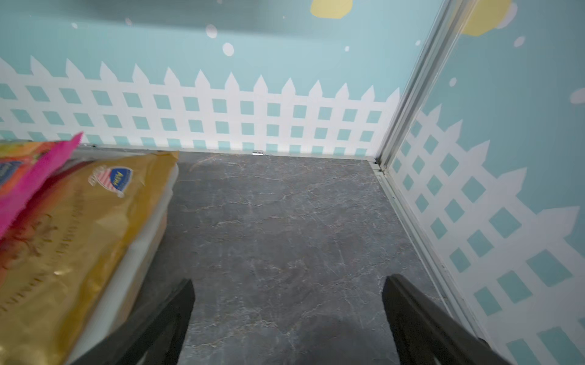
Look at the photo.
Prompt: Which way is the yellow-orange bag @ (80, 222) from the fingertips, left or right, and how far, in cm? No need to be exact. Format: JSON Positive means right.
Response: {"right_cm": -19}

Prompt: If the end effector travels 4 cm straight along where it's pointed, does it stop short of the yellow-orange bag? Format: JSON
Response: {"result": true}

